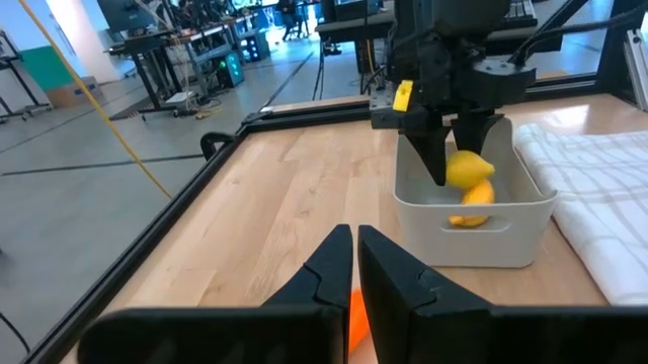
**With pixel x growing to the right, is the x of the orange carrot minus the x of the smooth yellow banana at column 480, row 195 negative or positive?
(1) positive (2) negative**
2

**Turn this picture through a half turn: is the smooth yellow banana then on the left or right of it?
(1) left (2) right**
1

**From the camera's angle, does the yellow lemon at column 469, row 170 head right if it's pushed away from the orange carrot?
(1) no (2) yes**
2

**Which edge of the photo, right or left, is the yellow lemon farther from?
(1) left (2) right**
1

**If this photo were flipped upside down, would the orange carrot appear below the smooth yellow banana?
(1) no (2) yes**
1

